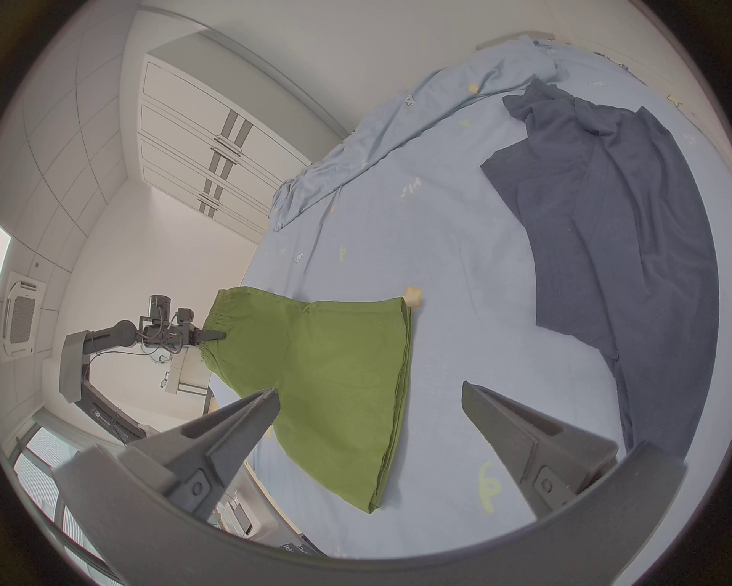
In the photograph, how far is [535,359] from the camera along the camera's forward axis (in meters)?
0.141

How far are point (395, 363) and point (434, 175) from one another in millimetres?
344

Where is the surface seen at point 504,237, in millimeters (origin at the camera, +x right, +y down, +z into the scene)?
(171, -68, 206)

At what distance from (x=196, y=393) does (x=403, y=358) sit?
3.949 meters

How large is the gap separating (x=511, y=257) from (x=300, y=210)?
2.745 ft

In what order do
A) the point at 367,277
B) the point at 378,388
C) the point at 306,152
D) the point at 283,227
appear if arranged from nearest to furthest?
1. the point at 378,388
2. the point at 367,277
3. the point at 283,227
4. the point at 306,152

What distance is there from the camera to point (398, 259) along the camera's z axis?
12.35 inches

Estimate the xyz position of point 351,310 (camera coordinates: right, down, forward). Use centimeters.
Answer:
(-2.2, 2.8, 32.3)

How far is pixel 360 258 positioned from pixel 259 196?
5.442 feet

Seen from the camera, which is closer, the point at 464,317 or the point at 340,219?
the point at 464,317

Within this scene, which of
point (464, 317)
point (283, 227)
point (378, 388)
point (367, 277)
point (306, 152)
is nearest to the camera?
point (464, 317)

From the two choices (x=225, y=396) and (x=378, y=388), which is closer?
(x=378, y=388)

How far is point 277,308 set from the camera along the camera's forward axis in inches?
17.33

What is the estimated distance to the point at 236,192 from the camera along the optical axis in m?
1.474

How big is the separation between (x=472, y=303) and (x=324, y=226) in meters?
0.492

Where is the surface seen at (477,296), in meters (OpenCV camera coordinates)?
(0.129, 0.003, 0.205)

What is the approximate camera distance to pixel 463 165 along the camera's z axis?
0.969ft

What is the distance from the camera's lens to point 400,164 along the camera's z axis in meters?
0.437

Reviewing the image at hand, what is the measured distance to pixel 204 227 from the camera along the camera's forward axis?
2045mm

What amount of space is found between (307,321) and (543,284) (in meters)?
0.388

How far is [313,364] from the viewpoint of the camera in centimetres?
33.4

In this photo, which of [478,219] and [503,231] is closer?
[503,231]

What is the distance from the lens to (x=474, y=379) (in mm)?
174
